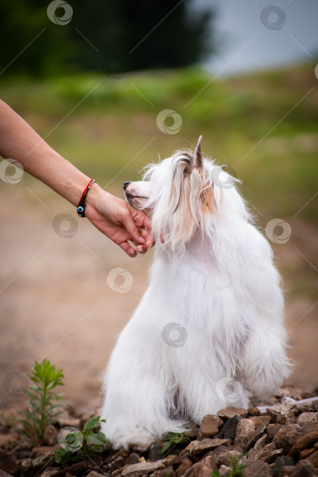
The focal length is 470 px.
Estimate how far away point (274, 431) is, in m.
2.273
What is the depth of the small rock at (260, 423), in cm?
245.7
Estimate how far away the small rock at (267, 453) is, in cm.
210.5
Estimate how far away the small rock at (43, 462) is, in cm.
277.5
